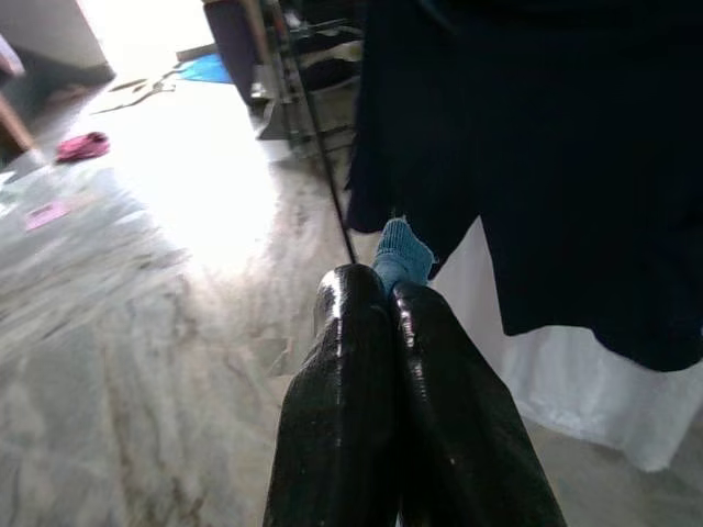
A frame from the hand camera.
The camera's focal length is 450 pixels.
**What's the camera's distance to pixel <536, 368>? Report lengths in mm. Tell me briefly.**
634mm or so.

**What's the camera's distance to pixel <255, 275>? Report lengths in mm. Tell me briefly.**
1056mm or so.

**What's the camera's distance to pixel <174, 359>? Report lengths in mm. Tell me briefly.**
905mm or so.

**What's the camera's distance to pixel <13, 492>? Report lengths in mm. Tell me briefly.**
755mm or so.

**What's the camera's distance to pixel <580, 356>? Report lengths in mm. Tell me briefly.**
585mm or so.

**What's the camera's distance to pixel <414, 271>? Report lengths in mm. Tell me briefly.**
104mm or so.

